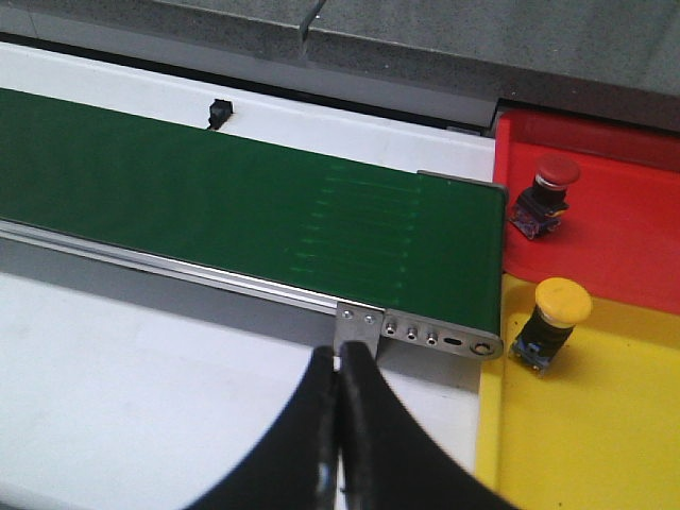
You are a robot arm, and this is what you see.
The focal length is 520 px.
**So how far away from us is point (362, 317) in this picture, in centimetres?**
36.1

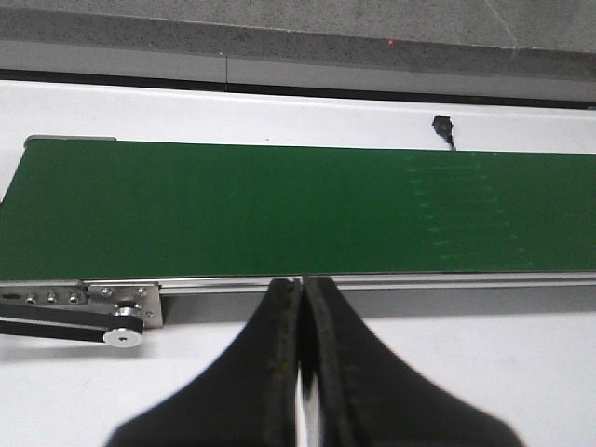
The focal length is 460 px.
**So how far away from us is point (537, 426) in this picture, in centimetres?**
36.7

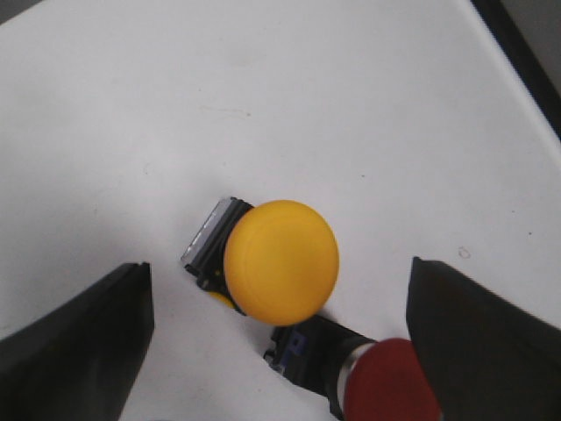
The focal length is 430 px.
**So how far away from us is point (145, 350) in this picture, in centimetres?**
10.8

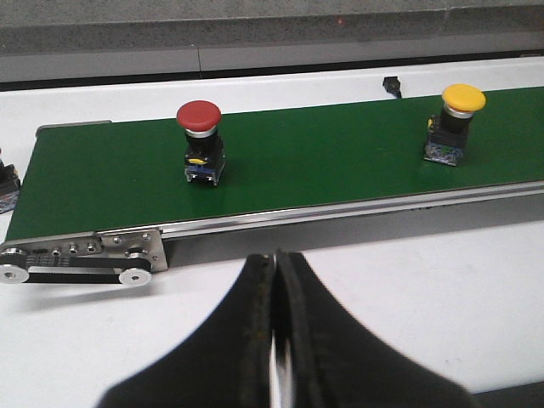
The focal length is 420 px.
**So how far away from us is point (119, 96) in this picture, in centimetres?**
60.3

